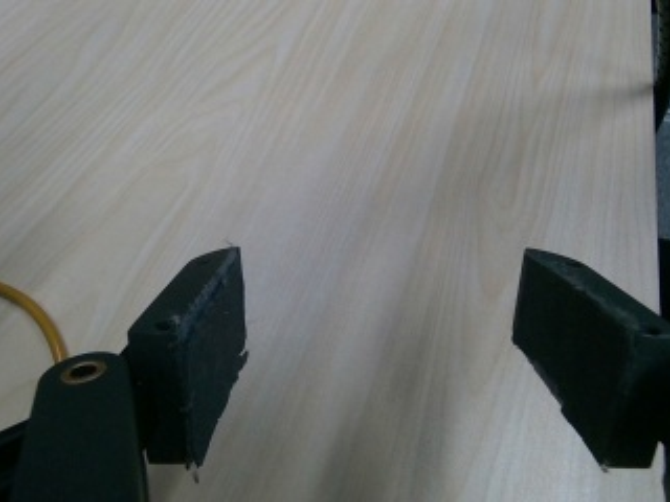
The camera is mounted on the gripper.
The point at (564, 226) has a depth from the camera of 0.218 metres.
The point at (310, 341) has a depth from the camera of 0.191 metres.
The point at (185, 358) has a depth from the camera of 0.072 metres.
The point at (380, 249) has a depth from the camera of 0.214 metres.
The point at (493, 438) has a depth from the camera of 0.167 metres.
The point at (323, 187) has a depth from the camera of 0.237 metres.
